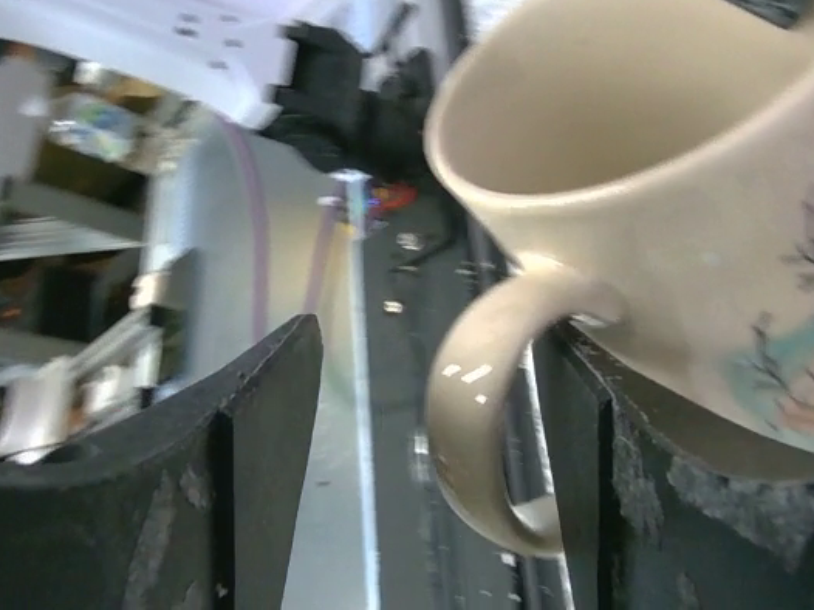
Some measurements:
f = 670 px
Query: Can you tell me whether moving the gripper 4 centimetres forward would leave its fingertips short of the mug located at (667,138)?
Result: Yes
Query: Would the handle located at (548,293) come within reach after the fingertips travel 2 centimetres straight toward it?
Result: No
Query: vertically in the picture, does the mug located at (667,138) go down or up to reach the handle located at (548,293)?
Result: Down
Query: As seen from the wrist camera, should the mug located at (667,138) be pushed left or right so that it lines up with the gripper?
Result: Left
